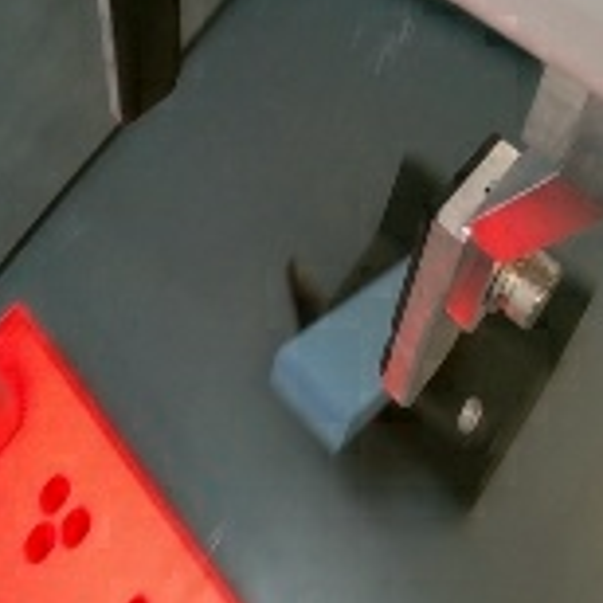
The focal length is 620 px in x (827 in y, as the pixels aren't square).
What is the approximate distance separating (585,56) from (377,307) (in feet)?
0.810

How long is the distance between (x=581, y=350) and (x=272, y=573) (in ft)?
0.653

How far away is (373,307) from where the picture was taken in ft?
1.030

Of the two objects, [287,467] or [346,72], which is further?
[346,72]

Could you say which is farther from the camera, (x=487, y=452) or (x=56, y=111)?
(x=56, y=111)

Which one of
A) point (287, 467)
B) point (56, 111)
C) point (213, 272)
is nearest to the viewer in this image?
point (287, 467)

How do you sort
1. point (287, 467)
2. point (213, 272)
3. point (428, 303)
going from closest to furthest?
point (428, 303) < point (287, 467) < point (213, 272)

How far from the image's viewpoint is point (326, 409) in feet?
0.852

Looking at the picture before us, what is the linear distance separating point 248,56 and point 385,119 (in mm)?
118

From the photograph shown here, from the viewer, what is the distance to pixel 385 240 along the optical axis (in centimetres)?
40.2

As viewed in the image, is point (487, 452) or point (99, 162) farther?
point (99, 162)

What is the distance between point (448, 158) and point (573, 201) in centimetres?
34.3

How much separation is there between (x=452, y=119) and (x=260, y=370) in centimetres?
18.8

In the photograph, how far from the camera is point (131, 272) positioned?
16.71 inches

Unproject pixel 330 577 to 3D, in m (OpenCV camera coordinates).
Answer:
(0.016, 0.113, 0.335)

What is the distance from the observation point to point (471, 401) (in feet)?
1.157

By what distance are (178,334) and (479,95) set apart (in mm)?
242

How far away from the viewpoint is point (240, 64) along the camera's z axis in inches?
19.12

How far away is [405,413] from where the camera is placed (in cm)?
32.2

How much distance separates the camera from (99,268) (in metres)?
0.429

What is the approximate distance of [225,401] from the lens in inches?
14.97

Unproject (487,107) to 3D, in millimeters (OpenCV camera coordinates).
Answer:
(125, -99, 440)

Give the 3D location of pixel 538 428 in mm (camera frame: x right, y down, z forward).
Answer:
(129, 53, 353)
